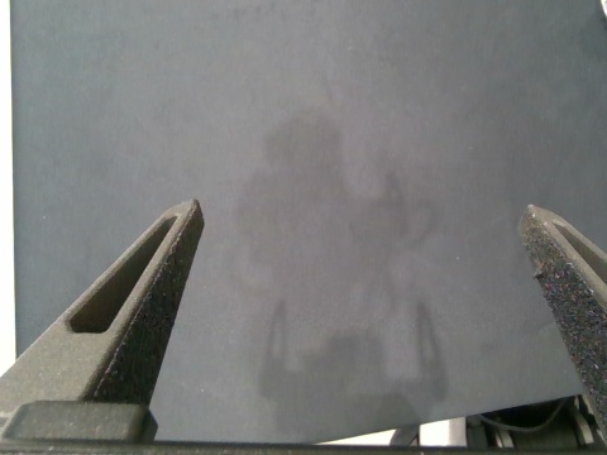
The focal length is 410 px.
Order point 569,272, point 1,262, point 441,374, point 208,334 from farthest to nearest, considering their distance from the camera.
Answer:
point 1,262, point 208,334, point 441,374, point 569,272

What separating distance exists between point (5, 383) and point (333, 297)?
0.259m

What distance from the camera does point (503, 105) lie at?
1.090ft

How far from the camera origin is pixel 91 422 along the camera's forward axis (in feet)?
0.201

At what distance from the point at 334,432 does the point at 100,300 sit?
259mm

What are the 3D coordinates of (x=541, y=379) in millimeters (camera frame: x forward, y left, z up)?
(291, -176, -112)

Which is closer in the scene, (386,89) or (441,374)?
(441,374)

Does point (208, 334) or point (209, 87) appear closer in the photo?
point (208, 334)

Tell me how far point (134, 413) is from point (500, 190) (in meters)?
0.320

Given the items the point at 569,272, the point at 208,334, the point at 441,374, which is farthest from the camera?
the point at 208,334

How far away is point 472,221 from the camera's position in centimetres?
31.7

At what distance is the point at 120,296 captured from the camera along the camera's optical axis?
0.296 ft

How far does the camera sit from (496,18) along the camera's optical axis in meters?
0.347

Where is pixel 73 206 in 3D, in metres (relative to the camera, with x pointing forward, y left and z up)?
(0.346, 0.188, 0.017)

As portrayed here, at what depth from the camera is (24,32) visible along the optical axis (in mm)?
381

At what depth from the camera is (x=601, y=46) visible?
13.14 inches

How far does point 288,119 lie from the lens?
34.6 centimetres

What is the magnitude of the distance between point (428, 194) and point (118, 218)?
0.251 metres

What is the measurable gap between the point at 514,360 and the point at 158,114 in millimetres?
346

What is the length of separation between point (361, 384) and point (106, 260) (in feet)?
0.726

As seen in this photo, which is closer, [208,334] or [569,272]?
[569,272]

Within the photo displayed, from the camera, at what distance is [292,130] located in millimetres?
344

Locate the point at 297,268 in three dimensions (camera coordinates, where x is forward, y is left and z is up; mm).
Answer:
(322, 4, -32)
